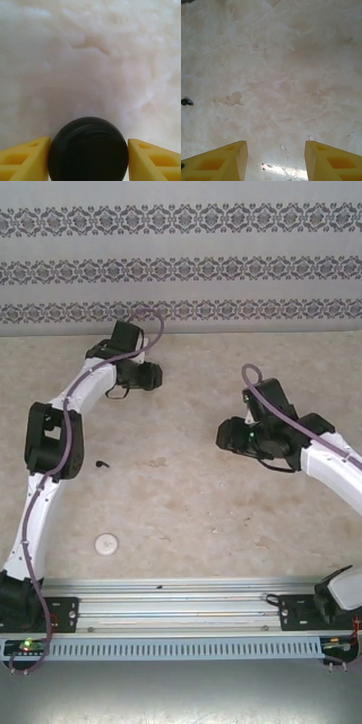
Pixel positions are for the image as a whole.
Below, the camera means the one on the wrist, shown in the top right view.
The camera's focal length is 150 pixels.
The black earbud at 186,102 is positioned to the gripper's left.
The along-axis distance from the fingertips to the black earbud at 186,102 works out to 22.6 centimetres.
